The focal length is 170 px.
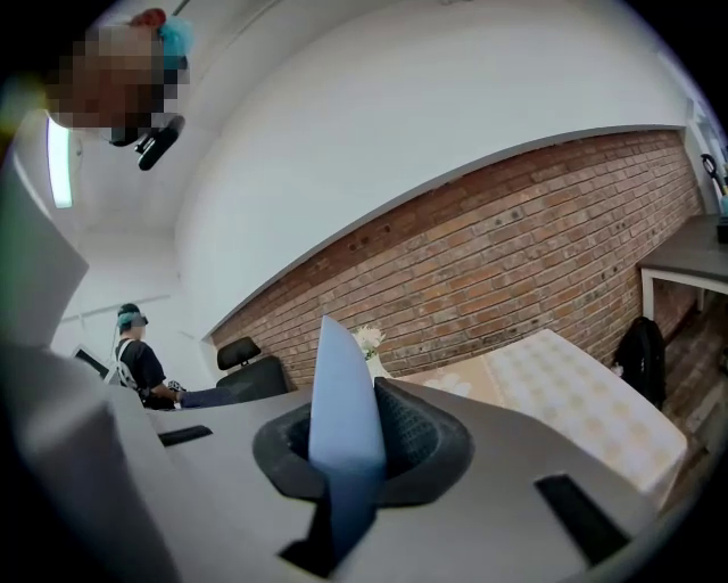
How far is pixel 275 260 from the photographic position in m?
0.903

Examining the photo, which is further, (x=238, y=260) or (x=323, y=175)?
(x=238, y=260)

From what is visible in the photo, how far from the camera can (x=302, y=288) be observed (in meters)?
1.043

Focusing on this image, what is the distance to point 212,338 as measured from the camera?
6.055 ft

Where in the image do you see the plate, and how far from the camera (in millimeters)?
(345,424), 67 millimeters

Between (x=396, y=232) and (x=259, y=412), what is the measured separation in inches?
31.93

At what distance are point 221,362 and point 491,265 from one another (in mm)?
1846

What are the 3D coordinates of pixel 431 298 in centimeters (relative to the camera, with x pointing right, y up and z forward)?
(30.6, -3.8, 75.8)

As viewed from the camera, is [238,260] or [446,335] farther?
[238,260]

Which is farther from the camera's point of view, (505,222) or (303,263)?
(303,263)

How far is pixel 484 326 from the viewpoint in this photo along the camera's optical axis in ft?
2.239

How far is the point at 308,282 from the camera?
1013 mm

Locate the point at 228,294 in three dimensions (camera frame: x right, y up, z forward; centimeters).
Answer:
(-111.6, -3.0, 118.8)

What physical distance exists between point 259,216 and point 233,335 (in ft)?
4.407

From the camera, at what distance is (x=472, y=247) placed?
0.660m

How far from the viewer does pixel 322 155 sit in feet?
2.276

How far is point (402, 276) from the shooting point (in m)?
0.796

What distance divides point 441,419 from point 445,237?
77.2 cm
